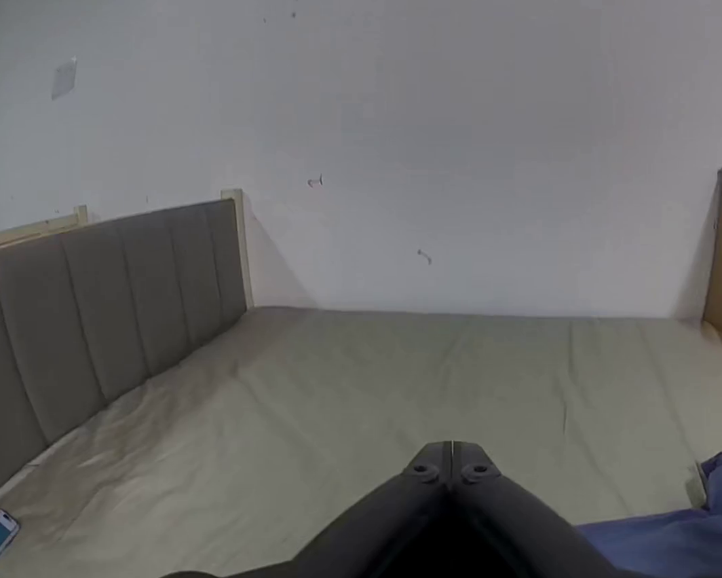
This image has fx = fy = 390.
Out of pixel column 172, row 498 and pixel column 592, row 327, which is closer in?
Pixel column 172, row 498

depth check: pixel column 696, row 266 beyond pixel column 186, row 458?
Yes

the camera and pixel column 387, row 206 less than 81 centimeters apart?
No

